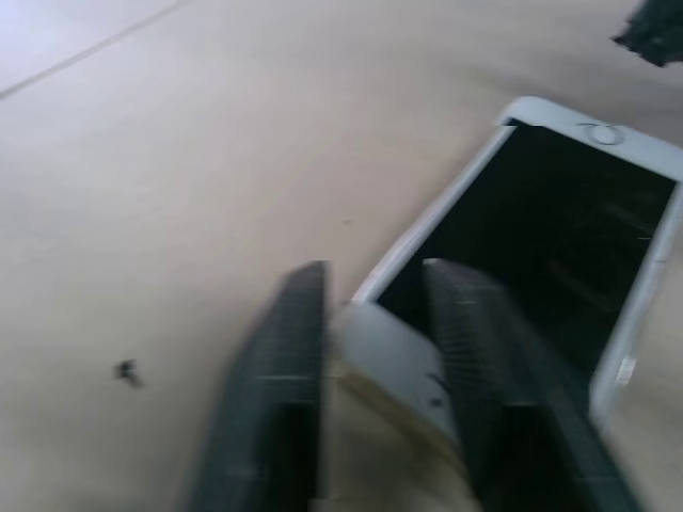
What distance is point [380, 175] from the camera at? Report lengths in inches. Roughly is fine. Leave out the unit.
5
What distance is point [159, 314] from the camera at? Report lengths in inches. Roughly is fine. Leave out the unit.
4
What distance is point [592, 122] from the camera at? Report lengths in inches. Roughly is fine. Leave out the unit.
6
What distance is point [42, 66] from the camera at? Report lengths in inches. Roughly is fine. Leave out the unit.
6
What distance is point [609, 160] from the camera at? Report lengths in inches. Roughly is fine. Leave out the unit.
5
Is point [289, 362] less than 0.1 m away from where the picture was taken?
yes
